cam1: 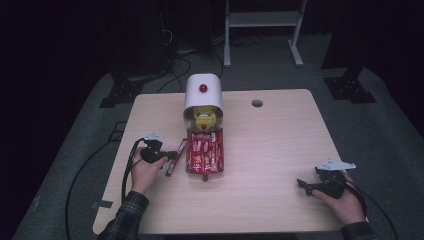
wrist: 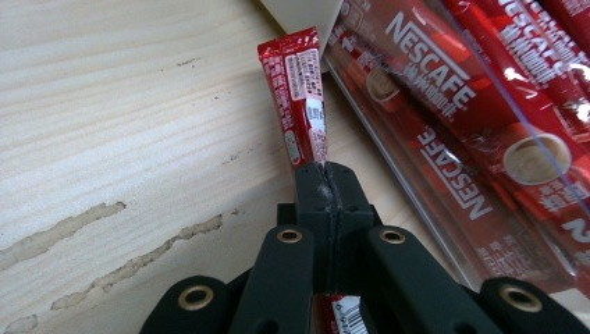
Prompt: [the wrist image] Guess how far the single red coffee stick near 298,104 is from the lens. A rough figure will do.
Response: 102 millimeters

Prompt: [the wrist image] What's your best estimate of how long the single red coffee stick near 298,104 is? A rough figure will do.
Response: 44 millimeters

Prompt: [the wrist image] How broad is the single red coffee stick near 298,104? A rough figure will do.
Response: 17 millimeters

